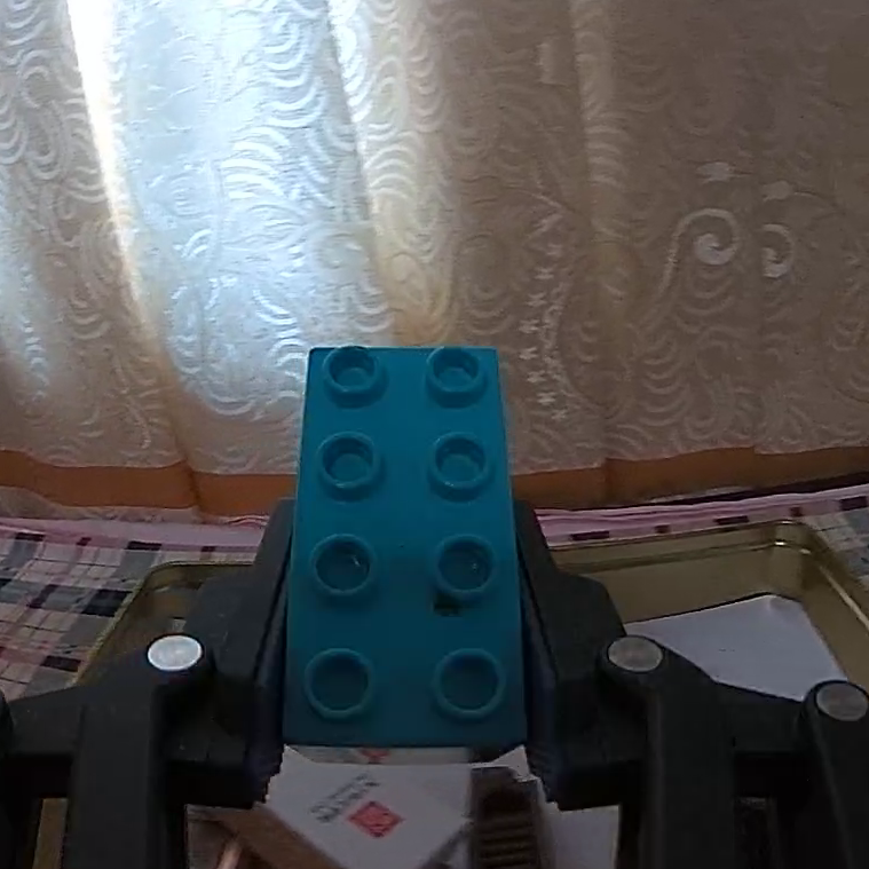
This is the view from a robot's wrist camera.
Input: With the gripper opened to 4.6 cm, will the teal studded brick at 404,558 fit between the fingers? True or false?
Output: true
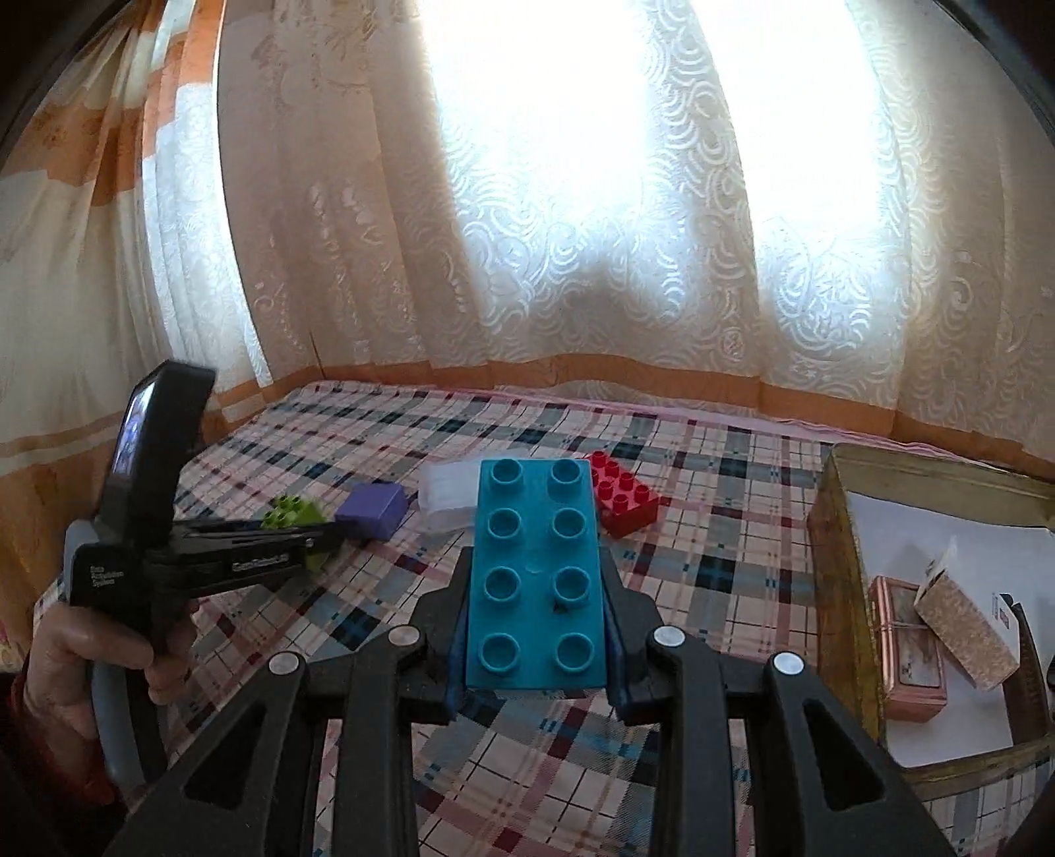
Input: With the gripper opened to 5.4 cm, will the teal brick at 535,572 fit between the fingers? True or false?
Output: true
